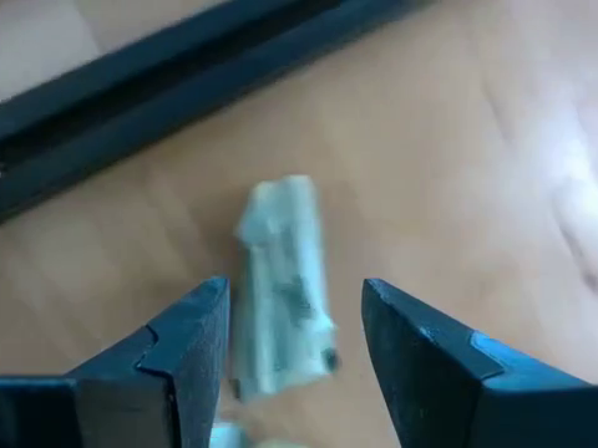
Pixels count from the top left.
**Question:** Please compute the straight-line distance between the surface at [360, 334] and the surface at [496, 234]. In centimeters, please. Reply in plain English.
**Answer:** I get 6.0 centimetres.

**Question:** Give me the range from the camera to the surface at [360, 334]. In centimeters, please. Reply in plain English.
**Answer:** 13.1 centimetres from the camera.

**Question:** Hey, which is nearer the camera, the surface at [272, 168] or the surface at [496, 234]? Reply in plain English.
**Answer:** The surface at [272, 168], it seems.

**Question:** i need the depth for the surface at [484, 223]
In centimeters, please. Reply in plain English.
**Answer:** About 14.4 centimetres.

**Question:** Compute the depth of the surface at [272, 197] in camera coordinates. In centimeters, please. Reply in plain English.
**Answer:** Approximately 11.6 centimetres.

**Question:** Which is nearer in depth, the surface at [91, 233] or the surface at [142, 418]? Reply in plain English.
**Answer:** The nearer one is the surface at [142, 418].

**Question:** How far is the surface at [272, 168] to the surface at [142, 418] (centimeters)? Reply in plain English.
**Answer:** Close to 8.1 centimetres.

